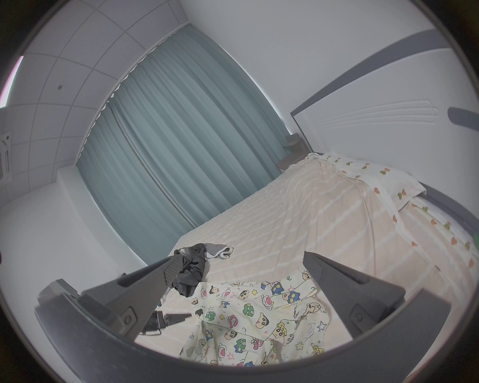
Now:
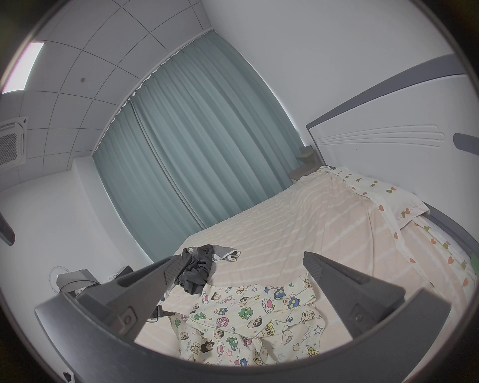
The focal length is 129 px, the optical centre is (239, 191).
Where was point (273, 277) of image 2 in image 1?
[268, 272]
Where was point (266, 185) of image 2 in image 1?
[255, 177]
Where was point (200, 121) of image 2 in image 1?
[182, 117]
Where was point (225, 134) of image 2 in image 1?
[209, 128]
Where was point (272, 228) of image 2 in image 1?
[263, 221]
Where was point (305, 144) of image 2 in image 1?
[291, 132]
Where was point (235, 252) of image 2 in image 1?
[227, 249]
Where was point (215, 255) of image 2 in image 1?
[208, 254]
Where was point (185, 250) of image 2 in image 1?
[176, 251]
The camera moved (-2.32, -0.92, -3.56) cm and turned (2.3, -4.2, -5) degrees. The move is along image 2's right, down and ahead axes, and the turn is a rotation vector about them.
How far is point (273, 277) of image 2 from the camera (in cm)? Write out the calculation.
In image 1: (268, 272)
Lens distortion: too large to triangulate
Depth ≈ 45.9 cm
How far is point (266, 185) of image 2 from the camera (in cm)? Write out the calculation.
In image 1: (255, 177)
Lens distortion: small
Corrected for the turn = (255, 177) rotated by (-2.3, 4.2, 5) degrees = (266, 184)
Disparity in y = 184 - 185 = -1 px, too small to triangulate
Depth ≈ 160.7 cm
